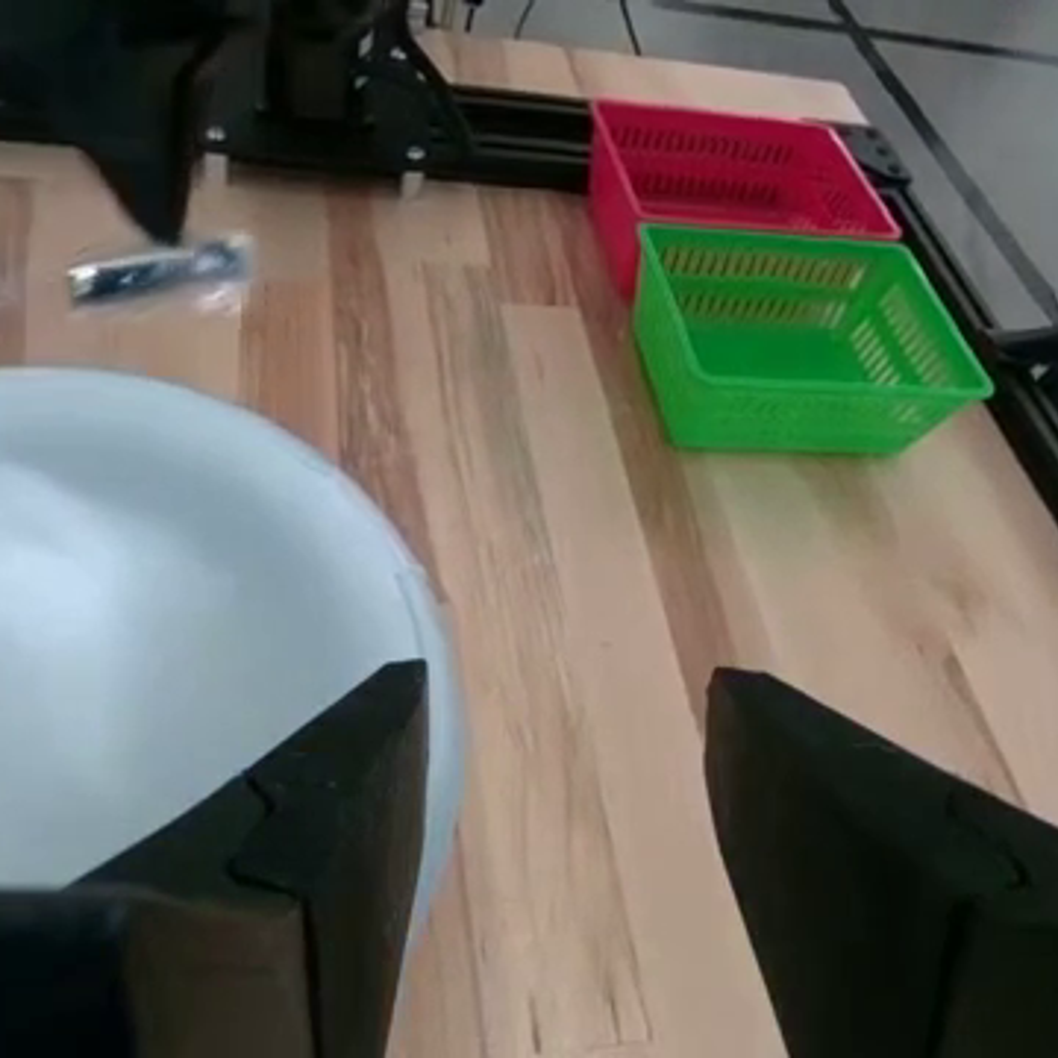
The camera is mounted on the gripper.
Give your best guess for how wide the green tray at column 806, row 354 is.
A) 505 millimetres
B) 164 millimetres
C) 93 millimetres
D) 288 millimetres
B
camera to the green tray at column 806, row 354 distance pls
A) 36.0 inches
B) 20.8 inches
B
